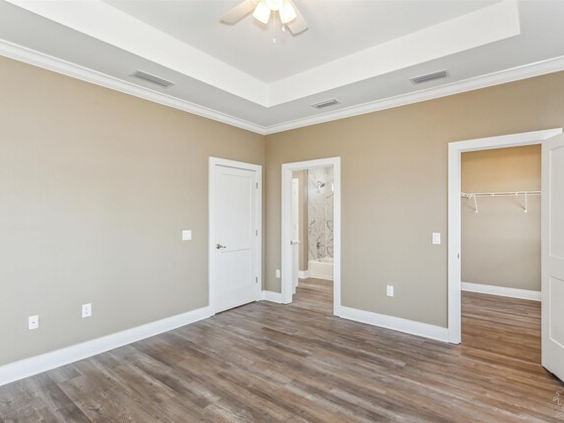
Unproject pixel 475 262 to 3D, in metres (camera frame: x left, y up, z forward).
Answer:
(-3.46, -0.90, 5.42)

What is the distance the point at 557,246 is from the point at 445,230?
100 cm

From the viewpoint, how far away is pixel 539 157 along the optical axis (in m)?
4.88

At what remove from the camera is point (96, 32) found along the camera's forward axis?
8.34ft

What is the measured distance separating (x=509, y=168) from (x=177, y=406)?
228 inches

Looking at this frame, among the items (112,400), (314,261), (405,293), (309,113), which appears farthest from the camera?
(314,261)

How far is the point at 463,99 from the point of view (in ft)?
10.9

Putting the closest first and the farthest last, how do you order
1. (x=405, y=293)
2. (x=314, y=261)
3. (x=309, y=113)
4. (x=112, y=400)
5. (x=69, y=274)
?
(x=112, y=400) → (x=69, y=274) → (x=405, y=293) → (x=309, y=113) → (x=314, y=261)

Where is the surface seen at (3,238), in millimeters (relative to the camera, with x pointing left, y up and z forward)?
(2338, -226, 2673)

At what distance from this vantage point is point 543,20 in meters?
2.26

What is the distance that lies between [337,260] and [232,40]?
2934 millimetres

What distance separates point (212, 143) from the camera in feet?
14.3

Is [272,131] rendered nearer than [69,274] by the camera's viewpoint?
No

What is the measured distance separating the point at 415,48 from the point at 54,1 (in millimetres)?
2980

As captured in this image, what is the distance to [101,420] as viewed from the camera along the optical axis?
2.19 meters

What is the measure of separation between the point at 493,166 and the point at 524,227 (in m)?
1.12

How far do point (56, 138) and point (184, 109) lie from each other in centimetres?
149

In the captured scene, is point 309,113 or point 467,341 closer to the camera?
point 467,341

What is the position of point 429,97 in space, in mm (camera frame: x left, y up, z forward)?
(-1714, 1320, 3526)

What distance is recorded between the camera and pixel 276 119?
4642 millimetres

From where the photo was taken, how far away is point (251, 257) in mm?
4975

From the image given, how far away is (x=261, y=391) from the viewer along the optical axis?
250 centimetres

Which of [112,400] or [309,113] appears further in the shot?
[309,113]
